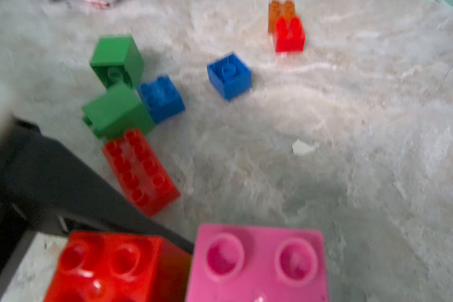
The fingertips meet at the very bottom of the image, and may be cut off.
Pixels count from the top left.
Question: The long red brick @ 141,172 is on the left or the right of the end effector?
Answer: left

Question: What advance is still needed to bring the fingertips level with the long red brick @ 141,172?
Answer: The long red brick @ 141,172: 3.6 in.

